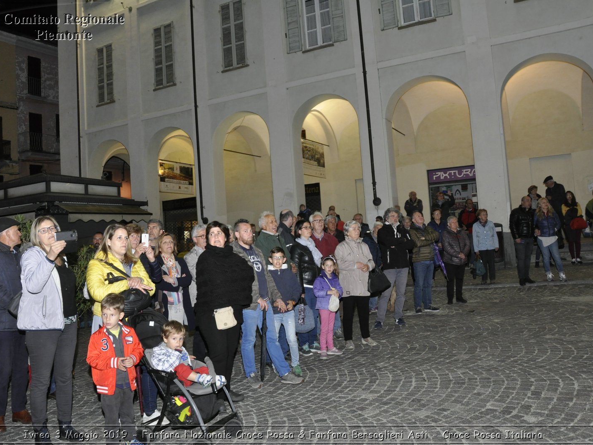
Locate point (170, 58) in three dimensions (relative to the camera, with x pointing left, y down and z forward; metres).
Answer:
(5.14, -6.71, 19.70)

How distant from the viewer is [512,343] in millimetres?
6393

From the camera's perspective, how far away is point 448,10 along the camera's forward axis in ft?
49.6

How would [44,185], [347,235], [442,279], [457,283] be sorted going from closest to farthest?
[347,235]
[457,283]
[442,279]
[44,185]

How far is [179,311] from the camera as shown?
627 centimetres

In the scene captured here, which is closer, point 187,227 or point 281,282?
point 281,282

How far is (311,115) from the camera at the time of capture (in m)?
21.9

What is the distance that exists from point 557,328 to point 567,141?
14878mm

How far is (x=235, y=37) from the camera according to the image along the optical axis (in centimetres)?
1840

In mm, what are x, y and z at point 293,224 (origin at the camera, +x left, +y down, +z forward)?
(51, 29, 8150)

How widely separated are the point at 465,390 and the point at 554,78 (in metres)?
17.9

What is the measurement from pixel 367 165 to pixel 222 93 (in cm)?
663

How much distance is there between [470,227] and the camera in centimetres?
1478

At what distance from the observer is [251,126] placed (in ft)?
76.2

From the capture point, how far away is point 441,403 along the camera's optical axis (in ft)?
14.8

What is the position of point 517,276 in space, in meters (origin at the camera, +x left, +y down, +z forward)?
(-5.48, 1.33, 12.17)

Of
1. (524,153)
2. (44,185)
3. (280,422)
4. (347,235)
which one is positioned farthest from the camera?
(524,153)

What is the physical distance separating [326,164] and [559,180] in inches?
390

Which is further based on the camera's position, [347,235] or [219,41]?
[219,41]

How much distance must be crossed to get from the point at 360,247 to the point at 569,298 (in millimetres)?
4572

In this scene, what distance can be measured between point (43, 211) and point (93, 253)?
6137 millimetres

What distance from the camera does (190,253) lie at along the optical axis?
6662 millimetres

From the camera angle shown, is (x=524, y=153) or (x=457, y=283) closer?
(x=457, y=283)
